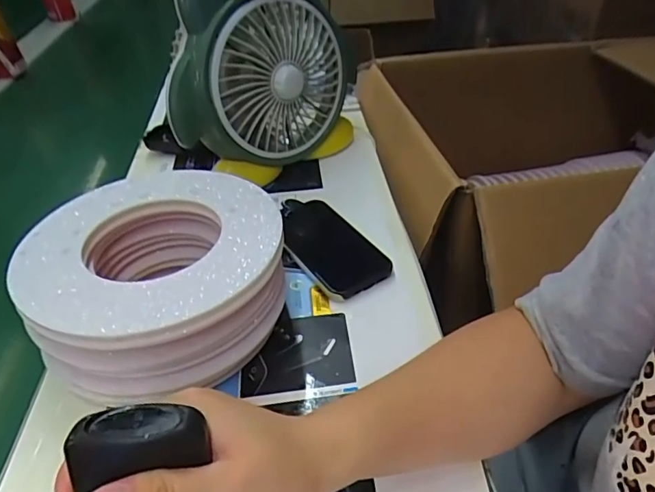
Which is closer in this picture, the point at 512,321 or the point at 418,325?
the point at 512,321

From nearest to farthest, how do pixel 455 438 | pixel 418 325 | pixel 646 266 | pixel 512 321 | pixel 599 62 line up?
pixel 646 266 → pixel 455 438 → pixel 512 321 → pixel 418 325 → pixel 599 62

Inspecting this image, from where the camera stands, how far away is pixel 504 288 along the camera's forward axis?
0.523 m

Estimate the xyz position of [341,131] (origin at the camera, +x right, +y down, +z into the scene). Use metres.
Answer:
(0.021, -0.163, 0.706)

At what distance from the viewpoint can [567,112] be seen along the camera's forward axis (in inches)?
44.54

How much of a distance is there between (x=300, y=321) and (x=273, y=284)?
57 mm

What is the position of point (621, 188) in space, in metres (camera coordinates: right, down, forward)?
(0.324, -0.064, 0.519)

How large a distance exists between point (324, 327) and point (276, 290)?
58 millimetres

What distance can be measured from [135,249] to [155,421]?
270 mm

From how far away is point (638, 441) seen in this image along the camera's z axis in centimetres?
27.5

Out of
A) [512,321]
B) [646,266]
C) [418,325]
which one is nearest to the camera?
[646,266]

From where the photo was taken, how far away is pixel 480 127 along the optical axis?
3.684 ft

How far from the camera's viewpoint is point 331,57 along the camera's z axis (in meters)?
0.707

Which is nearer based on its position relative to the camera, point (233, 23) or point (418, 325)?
point (418, 325)

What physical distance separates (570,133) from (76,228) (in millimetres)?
1170

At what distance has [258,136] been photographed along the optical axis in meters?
0.746

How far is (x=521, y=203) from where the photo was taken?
20.03 inches

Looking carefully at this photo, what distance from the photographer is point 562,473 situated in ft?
1.523

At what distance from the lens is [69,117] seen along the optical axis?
1605 mm

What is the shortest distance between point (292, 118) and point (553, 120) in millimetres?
751

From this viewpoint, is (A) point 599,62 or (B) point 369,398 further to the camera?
(A) point 599,62

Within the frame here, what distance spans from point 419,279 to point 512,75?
634mm

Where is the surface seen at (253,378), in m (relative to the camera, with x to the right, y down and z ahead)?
(-0.061, 0.111, 0.420)
